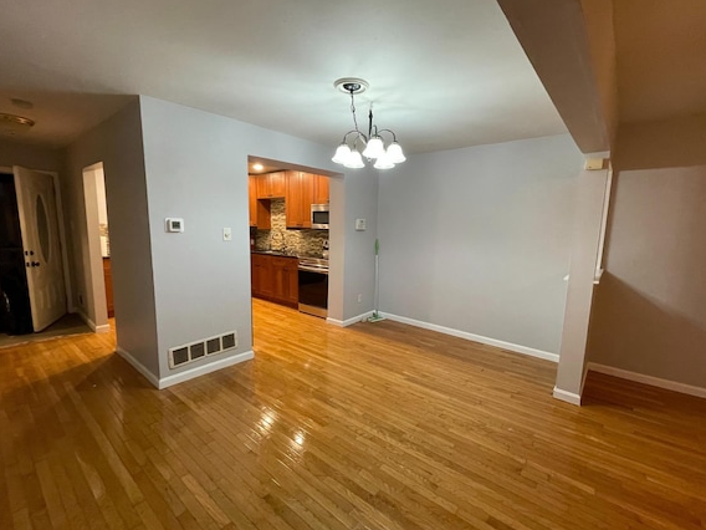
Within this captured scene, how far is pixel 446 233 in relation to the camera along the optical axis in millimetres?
4218

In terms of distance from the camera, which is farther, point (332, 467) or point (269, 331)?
point (269, 331)

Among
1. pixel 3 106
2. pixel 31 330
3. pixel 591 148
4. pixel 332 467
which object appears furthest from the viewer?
pixel 31 330

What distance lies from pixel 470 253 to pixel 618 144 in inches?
69.9

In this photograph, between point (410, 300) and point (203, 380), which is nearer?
point (203, 380)

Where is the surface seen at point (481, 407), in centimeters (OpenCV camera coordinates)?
(106, 118, 257)

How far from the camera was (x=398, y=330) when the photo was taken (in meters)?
4.43

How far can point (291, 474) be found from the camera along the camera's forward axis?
186 centimetres

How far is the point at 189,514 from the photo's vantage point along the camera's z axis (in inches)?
63.0

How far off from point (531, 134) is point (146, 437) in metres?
4.29

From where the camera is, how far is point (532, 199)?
352cm

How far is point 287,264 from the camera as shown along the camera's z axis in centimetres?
554

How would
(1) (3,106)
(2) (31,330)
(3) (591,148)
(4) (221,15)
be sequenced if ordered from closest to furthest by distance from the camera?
(4) (221,15), (3) (591,148), (1) (3,106), (2) (31,330)

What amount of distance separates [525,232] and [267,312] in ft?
12.9

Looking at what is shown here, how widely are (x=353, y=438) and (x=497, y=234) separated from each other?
2844 millimetres

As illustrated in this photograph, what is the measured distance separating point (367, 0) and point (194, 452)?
264 centimetres

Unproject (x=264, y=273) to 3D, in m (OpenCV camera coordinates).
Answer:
(-1.66, 0.16, 6.04)

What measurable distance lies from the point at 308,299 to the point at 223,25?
13.0 feet

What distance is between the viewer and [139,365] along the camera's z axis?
3.12 metres

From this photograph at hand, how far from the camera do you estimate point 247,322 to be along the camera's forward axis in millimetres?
3439

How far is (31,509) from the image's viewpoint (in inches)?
64.0

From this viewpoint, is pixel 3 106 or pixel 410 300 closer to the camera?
pixel 3 106

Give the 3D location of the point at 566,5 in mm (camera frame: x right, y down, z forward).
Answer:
(583, -705, 875)
